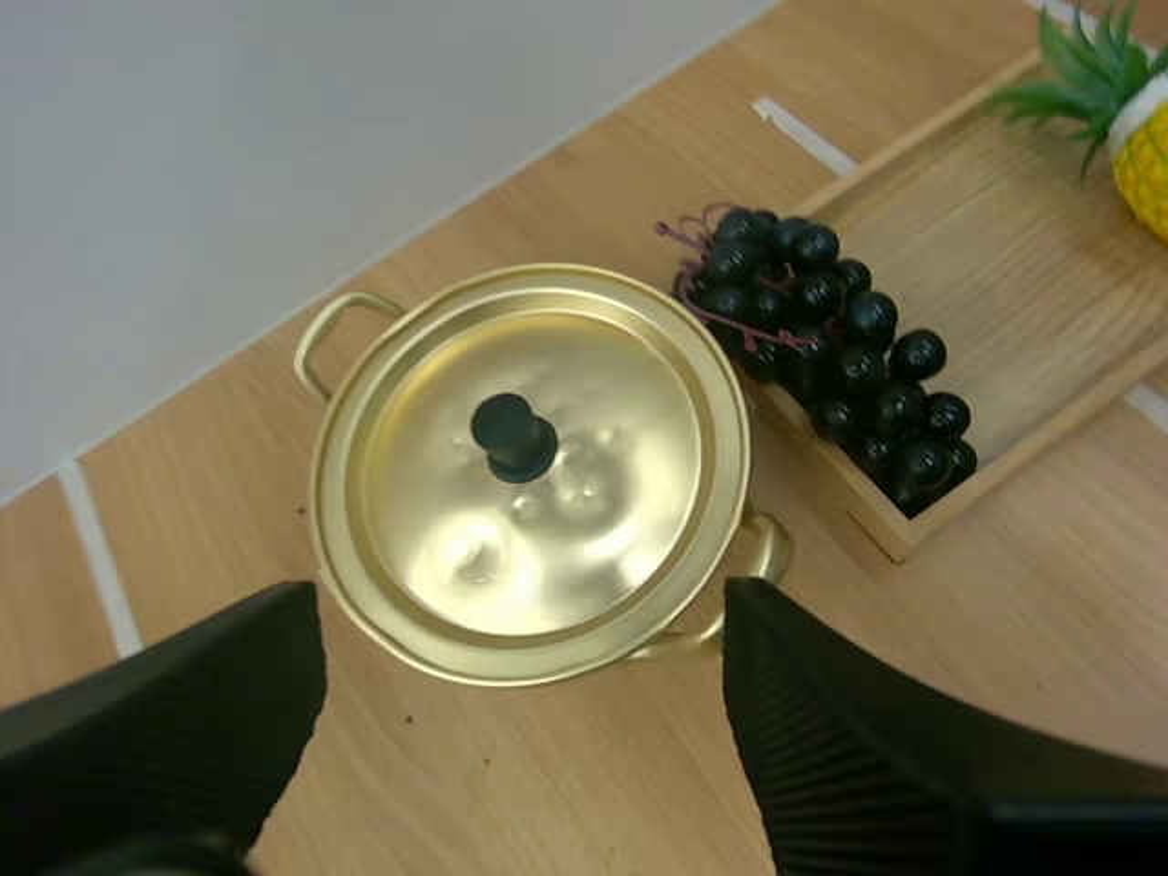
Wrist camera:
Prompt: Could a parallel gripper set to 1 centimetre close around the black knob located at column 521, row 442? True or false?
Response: False

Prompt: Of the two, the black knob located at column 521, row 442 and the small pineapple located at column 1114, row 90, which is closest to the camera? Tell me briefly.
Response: That's the black knob.

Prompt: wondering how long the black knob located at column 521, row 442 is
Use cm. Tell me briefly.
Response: Roughly 3.3 centimetres at its longest.

